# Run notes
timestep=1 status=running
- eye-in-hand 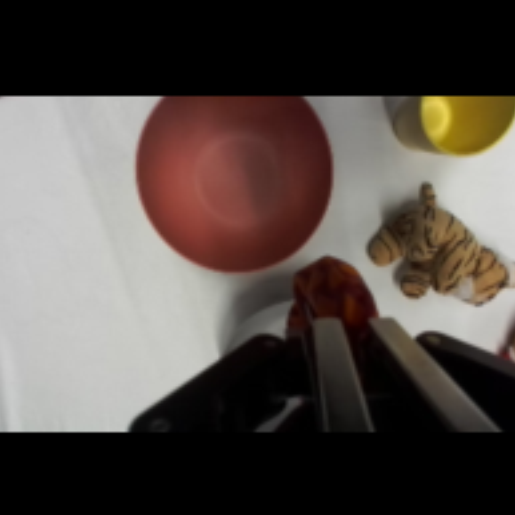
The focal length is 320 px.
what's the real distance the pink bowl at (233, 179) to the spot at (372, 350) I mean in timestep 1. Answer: 26.9 centimetres.
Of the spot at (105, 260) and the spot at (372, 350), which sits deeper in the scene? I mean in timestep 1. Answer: The spot at (105, 260).
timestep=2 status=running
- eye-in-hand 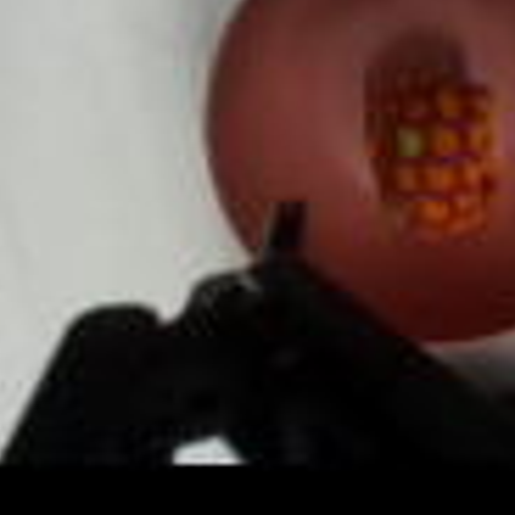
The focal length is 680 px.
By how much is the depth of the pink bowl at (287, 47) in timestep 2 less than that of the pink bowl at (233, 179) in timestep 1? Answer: 6.4 centimetres.
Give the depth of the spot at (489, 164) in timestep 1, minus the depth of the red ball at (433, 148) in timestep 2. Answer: 7.8 centimetres.
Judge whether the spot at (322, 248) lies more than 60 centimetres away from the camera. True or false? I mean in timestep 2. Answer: False.
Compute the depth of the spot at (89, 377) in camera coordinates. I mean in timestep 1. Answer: 40.0 centimetres.
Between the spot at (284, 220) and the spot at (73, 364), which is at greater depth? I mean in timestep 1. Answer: The spot at (73, 364).
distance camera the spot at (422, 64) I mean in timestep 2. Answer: 29.0 centimetres.
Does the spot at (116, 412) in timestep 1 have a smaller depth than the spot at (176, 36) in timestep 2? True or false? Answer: False.
